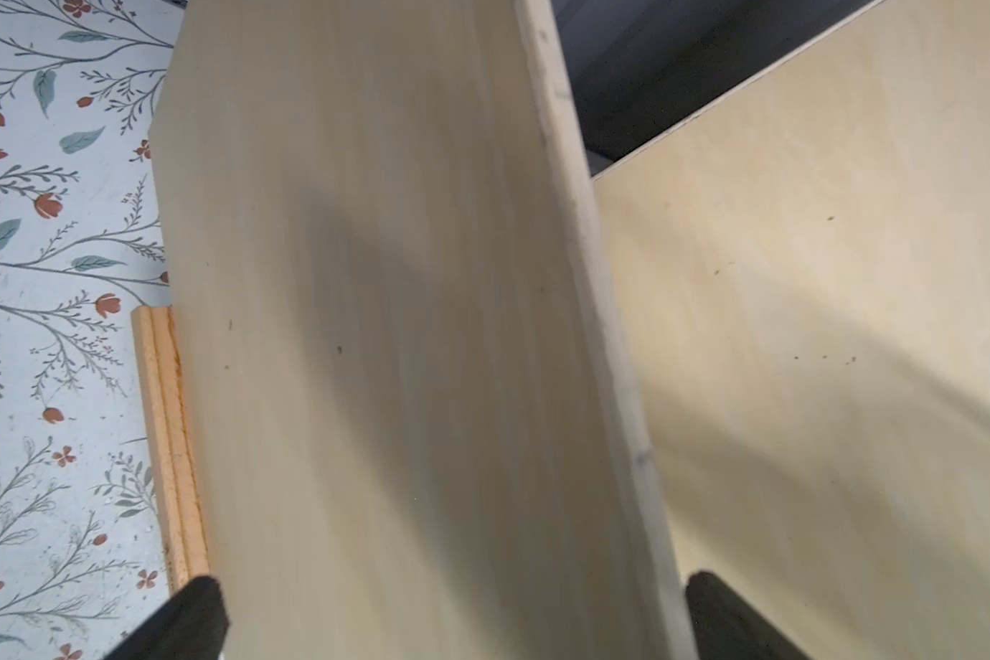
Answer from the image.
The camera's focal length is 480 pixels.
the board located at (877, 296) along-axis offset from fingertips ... 19.5cm
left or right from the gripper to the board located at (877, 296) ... right
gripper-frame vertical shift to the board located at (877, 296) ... 2.5cm down
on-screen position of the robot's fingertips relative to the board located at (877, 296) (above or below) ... below
